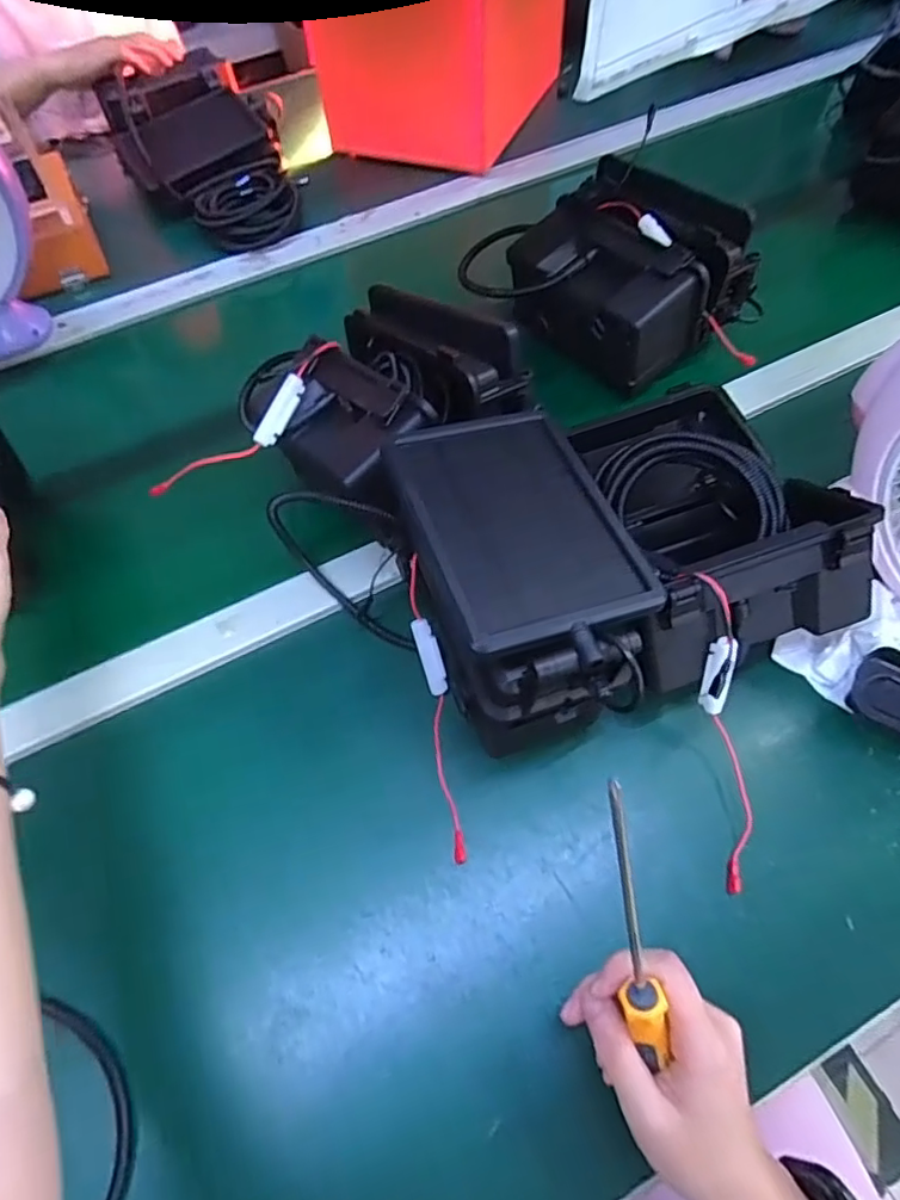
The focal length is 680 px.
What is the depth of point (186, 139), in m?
0.775
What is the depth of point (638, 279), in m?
0.578
